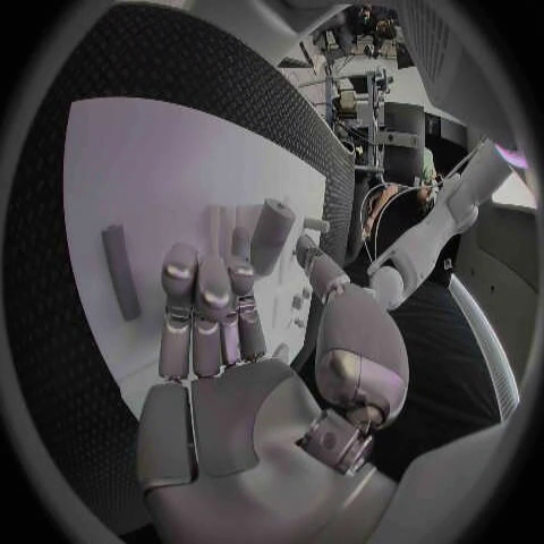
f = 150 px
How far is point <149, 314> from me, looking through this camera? 4 in
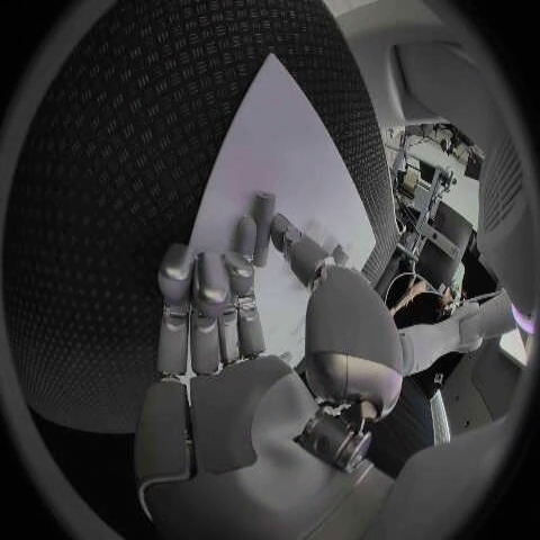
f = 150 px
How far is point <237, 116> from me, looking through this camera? 3 in
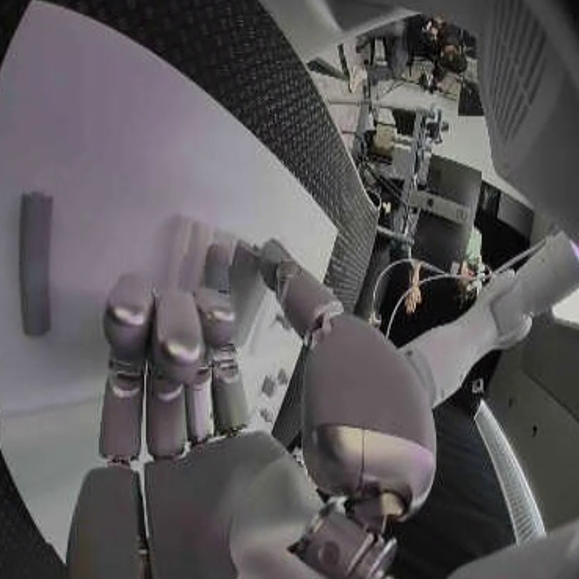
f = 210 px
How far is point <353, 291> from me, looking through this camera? 23 in
